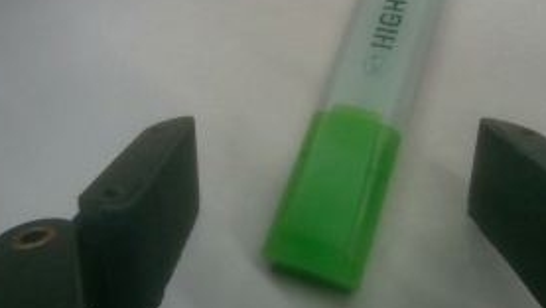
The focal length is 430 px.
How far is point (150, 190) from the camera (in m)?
0.068
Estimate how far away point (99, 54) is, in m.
0.156
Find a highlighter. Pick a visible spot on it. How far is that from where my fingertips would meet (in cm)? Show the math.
Where the fingertips would meet: pixel (328, 139), depth ≈ 11.2 cm
Highlighter: pixel (365, 109), depth ≈ 11.2 cm
Forward = object depth − fingertip depth = 11.2 − 11.2 = 0.0 cm
Right of the fingertips ≈ 1.0 cm
Down from the fingertips ≈ -0.8 cm
Total distance = √(forward² + right² + down²) = √(0.0² + 1.0² + (-0.8)²) = 1.3 cm
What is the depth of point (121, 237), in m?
0.063
